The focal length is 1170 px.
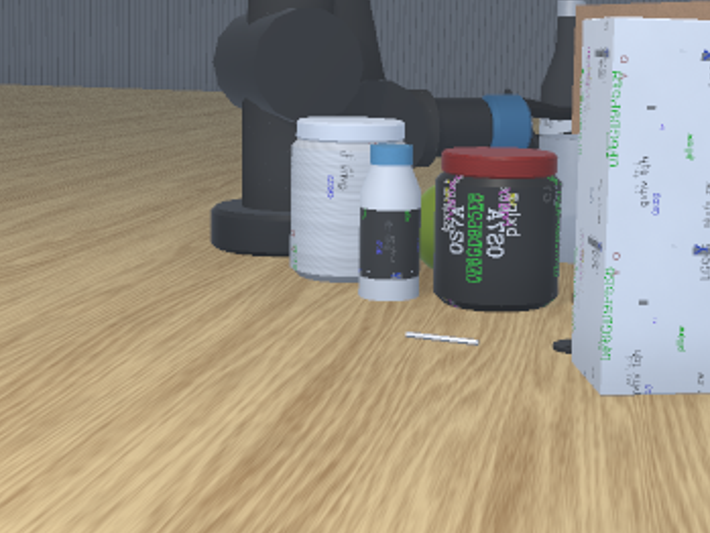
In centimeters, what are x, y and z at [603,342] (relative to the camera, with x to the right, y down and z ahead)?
(12.7, 4.0, 59.4)

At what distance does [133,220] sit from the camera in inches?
46.30

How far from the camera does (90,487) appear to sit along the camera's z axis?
48.8 cm

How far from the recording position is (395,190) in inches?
31.82

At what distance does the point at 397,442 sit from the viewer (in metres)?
0.534

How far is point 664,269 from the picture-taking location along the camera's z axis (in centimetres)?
58.8

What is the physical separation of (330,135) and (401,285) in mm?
128

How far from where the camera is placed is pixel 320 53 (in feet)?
3.187

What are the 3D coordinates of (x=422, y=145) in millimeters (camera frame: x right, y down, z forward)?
(60, -110, 1059)

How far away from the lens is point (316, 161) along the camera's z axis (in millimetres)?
867

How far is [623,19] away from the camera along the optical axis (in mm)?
563

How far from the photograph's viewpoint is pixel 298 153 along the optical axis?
881mm

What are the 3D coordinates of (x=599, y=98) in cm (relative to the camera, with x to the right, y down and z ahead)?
(12.7, -8.7, 59.5)

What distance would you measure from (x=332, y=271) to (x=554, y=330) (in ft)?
0.664
